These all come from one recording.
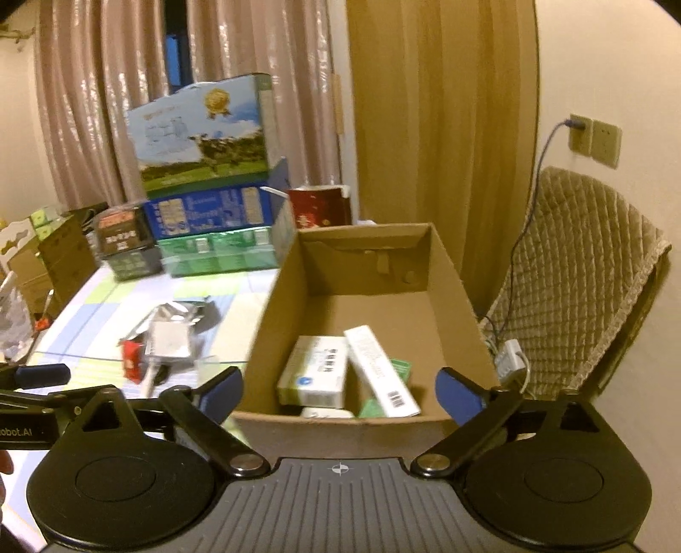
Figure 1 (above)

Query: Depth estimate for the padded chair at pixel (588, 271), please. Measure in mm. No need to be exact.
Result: Around 493 mm.
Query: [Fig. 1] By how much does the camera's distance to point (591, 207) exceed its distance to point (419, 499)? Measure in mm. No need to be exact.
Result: Around 425 mm.
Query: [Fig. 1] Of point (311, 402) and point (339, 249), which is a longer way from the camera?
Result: Point (339, 249).
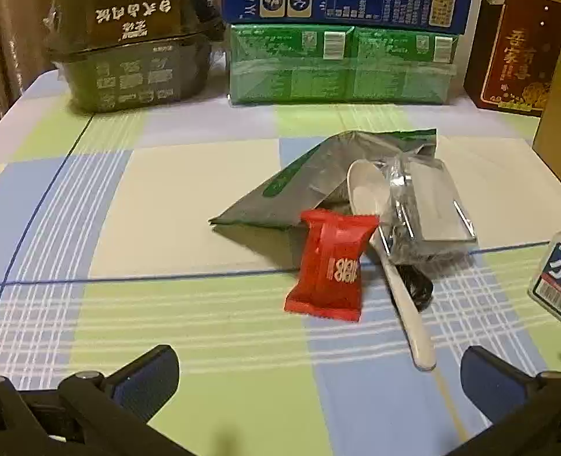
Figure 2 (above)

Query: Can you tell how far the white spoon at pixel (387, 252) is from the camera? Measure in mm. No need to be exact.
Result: Around 264 mm.
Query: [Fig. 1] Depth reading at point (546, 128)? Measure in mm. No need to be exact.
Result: Around 611 mm.
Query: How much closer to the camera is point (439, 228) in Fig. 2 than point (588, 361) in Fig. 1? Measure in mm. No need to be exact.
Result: 205 mm.
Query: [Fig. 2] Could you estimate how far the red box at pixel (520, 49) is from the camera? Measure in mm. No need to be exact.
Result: Around 427 mm.
